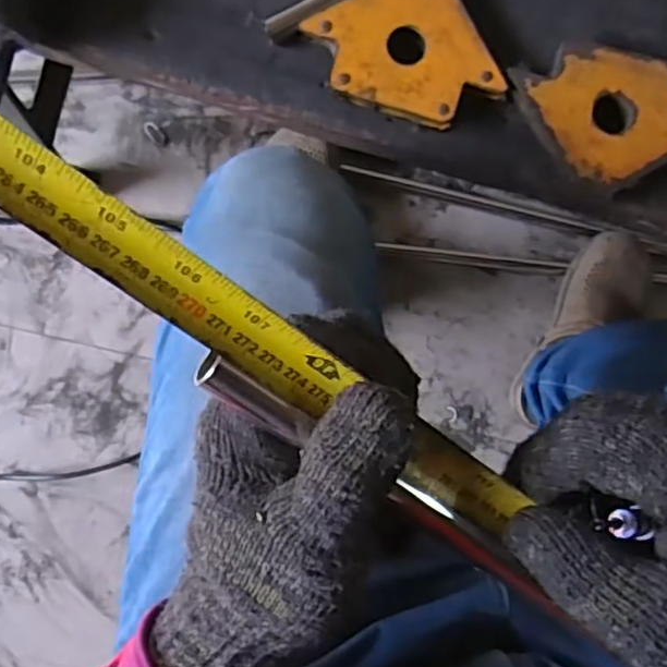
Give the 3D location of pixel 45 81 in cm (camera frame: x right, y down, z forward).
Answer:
(-30.7, -26.8, 75.1)

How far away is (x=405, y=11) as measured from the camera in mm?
500

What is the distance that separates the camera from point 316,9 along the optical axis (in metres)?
0.49

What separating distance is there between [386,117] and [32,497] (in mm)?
663

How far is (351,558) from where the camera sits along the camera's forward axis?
22.9cm

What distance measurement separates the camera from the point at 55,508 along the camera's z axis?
0.88m

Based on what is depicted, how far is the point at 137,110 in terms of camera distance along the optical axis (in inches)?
35.51

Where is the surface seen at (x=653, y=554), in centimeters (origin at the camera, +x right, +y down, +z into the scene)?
(10.6, 7.3, 22.9)

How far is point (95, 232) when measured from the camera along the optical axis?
0.20 metres

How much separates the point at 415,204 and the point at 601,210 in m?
0.41

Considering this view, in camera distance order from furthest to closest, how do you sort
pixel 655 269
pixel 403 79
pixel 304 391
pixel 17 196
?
pixel 655 269 > pixel 403 79 > pixel 304 391 > pixel 17 196

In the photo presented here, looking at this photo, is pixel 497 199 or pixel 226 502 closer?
pixel 226 502

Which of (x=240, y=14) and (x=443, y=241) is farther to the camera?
(x=443, y=241)

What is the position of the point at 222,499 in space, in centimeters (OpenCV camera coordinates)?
(-3.8, 5.7, 23.9)

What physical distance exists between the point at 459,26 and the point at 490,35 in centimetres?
3.0

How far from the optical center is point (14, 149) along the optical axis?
7.45 inches

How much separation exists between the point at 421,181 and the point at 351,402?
73.4 cm

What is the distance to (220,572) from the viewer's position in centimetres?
24.0

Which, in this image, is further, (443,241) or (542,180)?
(443,241)

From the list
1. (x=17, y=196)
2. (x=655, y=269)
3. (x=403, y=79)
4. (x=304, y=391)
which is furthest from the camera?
(x=655, y=269)

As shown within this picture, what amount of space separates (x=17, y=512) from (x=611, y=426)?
0.84 metres

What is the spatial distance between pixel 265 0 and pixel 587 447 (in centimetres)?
42.6

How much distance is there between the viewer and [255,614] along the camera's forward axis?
23.8 centimetres
